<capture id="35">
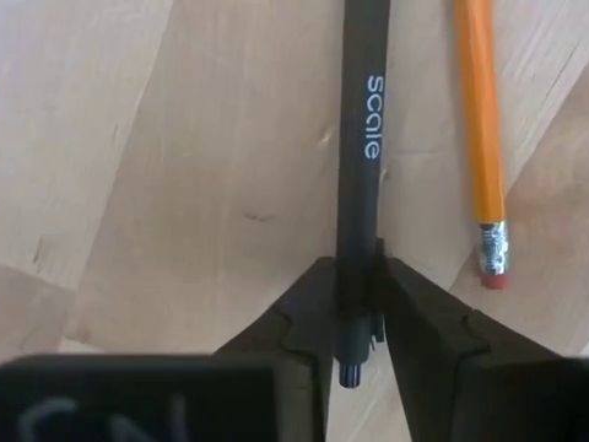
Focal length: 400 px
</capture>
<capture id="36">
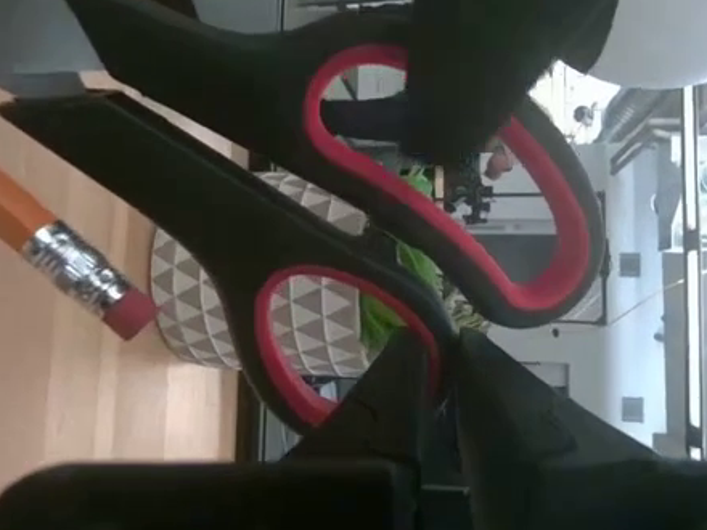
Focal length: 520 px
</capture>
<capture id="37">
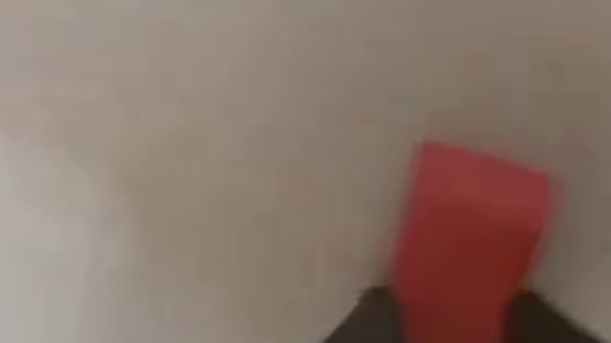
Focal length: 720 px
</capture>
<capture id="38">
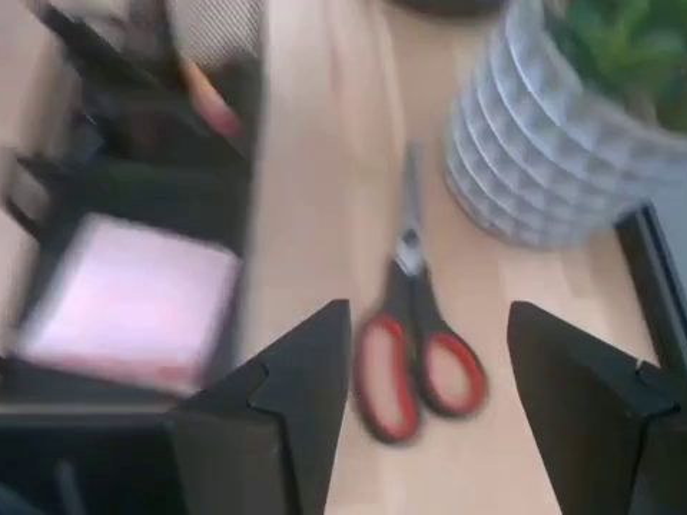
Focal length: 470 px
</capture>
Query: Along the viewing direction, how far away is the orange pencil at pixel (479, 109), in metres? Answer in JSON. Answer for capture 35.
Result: {"result_m": 0.076}
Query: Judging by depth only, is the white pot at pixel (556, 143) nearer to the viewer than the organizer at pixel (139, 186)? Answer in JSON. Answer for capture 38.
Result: {"result": true}
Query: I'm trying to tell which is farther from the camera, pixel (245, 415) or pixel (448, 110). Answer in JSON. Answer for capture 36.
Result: {"result": "pixel (245, 415)"}
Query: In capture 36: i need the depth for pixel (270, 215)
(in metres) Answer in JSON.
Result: {"result_m": 0.089}
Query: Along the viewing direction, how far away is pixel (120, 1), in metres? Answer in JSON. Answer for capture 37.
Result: {"result_m": 0.107}
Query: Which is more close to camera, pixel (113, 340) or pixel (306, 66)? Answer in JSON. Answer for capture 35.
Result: {"result": "pixel (306, 66)"}
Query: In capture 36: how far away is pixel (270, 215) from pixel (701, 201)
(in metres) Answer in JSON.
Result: {"result_m": 3.602}
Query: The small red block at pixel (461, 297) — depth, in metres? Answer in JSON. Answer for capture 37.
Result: {"result_m": 0.100}
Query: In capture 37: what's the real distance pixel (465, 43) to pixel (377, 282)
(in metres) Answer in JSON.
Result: {"result_m": 0.039}
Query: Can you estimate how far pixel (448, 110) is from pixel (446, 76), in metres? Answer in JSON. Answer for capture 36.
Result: {"result_m": 0.005}
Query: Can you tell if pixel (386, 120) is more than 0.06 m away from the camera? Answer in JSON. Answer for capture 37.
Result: {"result": true}
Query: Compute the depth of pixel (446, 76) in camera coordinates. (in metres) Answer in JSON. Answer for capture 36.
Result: {"result_m": 0.075}
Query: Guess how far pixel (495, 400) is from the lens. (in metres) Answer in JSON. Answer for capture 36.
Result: {"result_m": 0.067}
